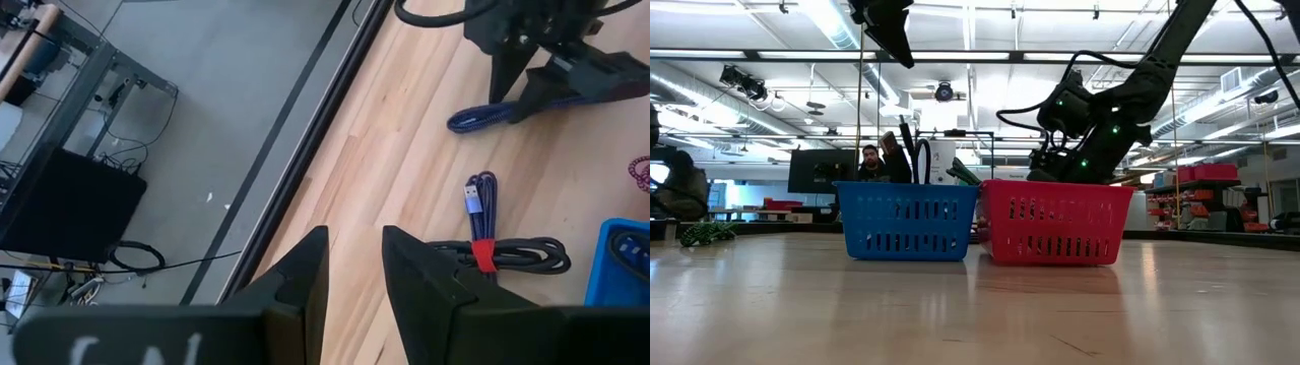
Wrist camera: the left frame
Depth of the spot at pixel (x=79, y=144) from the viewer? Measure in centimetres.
Approx. 237.8 centimetres.
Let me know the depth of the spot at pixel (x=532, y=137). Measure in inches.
Approx. 13.4 inches.
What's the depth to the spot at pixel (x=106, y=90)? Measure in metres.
Approx. 2.442 metres.
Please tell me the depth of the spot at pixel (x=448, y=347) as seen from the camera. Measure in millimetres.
Approx. 62 millimetres.
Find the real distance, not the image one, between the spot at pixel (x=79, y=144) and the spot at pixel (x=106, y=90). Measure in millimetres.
Approx. 452 millimetres.
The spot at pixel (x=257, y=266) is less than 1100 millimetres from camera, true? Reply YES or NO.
YES.
